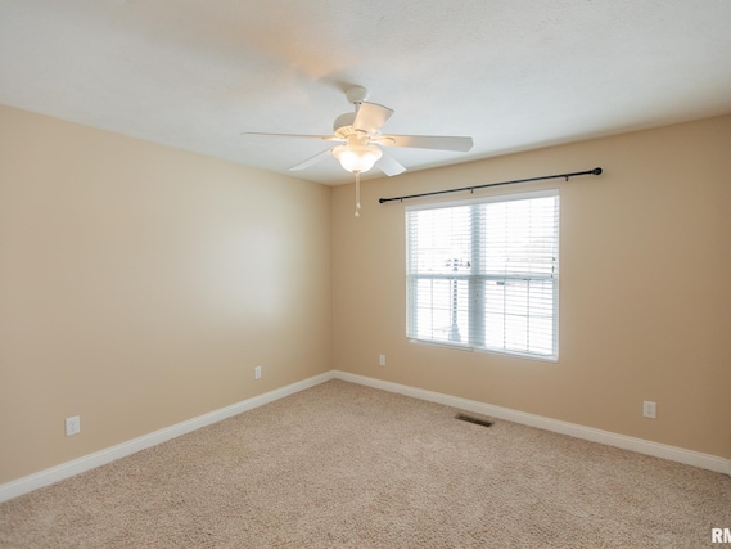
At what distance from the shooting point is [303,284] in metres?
4.34

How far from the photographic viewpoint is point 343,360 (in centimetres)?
464

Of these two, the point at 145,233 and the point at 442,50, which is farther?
the point at 145,233

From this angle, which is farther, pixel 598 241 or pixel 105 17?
pixel 598 241

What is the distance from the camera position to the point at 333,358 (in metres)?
4.74

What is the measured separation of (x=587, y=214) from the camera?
9.89 ft

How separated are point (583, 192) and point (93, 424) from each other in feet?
13.4

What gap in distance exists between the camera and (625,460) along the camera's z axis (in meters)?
2.71

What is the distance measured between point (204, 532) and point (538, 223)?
3.23 m

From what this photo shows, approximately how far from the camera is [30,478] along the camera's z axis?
2360 millimetres

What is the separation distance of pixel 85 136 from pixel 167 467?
7.80 ft

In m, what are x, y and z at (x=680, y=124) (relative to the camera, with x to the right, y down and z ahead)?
(2.17, -1.04, 2.63)

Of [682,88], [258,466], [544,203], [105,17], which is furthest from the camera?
[544,203]

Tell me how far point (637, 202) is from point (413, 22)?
7.43ft

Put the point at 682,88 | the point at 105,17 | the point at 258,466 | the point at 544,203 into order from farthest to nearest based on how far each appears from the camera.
the point at 544,203
the point at 258,466
the point at 682,88
the point at 105,17

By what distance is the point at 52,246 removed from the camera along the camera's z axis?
8.12 feet

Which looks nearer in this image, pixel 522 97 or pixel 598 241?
pixel 522 97

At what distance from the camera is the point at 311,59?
5.90 ft

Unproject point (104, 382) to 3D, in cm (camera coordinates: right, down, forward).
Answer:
(-189, 78, 273)

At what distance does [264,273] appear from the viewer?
3901 millimetres

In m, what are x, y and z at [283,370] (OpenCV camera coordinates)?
(-0.90, 1.05, 4.11)

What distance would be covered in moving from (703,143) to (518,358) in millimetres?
2042

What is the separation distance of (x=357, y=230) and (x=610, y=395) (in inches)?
113
